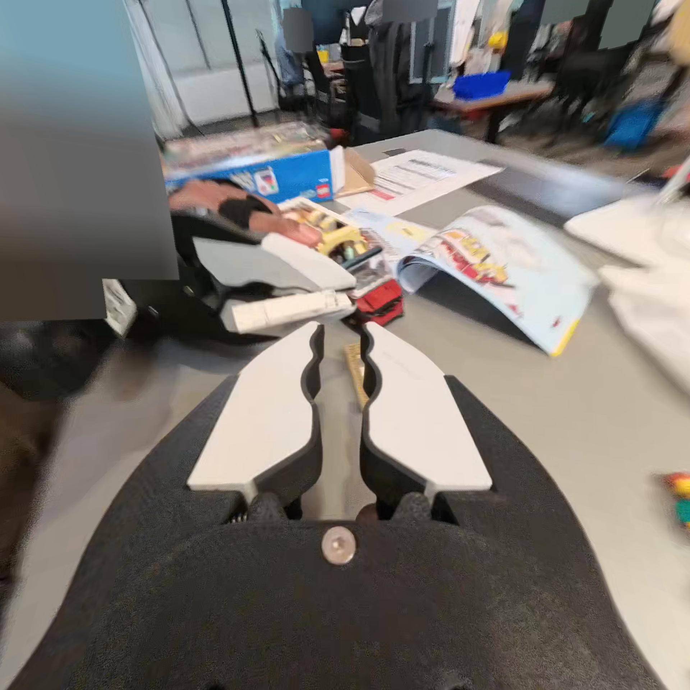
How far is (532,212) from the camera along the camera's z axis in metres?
0.404

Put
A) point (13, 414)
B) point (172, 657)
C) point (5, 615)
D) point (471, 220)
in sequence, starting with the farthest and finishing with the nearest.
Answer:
1. point (471, 220)
2. point (13, 414)
3. point (5, 615)
4. point (172, 657)

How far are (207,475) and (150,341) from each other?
0.961ft

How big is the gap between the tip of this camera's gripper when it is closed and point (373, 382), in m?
0.051

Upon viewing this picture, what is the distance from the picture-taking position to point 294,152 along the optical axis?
17.35 inches

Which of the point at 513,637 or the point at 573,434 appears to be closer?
the point at 513,637

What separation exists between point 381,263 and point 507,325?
12.9 centimetres

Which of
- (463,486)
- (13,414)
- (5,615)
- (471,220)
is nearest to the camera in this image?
(463,486)

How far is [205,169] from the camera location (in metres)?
0.426

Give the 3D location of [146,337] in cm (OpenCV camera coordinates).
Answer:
(-20.9, -0.7, 30.5)

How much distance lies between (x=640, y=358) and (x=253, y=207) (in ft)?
1.006

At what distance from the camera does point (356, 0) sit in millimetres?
3942

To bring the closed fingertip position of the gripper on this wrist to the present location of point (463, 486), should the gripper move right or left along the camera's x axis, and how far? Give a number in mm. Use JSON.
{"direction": "right", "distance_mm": 27}

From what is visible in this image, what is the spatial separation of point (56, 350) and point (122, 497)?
0.116 metres

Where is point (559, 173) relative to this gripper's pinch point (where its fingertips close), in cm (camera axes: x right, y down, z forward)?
(36.1, -28.0, 34.2)

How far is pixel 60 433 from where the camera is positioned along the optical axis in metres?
0.237

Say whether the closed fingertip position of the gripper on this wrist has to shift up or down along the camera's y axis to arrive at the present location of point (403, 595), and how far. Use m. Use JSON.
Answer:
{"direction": "down", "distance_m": 0.046}

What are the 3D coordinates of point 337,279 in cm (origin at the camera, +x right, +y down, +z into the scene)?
(-0.4, -3.7, 16.5)

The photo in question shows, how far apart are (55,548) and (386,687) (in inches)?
9.78

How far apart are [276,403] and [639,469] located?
22.5cm

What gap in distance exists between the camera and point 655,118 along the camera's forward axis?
257.8 centimetres

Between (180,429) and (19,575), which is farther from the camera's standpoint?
(19,575)

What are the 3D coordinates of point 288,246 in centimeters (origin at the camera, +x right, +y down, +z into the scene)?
(-3.1, -5.4, 15.9)

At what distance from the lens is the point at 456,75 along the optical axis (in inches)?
96.35

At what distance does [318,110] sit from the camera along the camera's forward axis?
10.429 ft

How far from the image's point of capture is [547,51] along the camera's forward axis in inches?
128.57

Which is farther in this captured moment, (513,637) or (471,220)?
(471,220)
